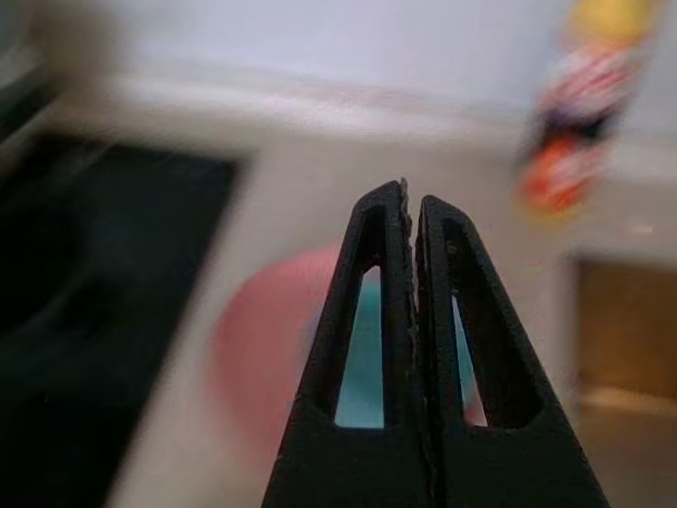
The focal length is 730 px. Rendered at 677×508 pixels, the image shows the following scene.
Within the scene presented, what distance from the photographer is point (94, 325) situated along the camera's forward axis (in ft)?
1.853

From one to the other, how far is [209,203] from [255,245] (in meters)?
0.070

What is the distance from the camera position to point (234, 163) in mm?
716

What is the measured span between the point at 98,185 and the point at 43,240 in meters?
0.083

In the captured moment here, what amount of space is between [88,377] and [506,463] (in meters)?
0.498

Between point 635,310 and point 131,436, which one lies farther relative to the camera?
point 635,310

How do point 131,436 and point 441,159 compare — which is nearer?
point 131,436

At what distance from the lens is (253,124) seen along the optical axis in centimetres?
74.7

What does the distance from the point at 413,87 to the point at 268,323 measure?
0.275 meters

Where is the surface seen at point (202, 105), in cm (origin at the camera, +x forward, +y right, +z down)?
(74.2, -14.0, -15.3)

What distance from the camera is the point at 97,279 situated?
0.598 metres

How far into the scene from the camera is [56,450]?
0.493m

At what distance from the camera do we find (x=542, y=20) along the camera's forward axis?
61.0 cm

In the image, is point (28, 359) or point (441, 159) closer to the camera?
point (28, 359)

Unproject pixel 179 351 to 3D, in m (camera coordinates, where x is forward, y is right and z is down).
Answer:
(0.552, -0.121, 0.074)

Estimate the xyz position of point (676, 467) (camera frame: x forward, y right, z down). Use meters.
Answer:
(0.728, 0.339, 0.214)

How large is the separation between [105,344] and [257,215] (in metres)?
0.186

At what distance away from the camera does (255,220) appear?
2.172ft

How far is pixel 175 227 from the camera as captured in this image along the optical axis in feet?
2.139

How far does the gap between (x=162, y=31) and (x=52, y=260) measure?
244mm

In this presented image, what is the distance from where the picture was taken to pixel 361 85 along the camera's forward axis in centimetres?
68.9
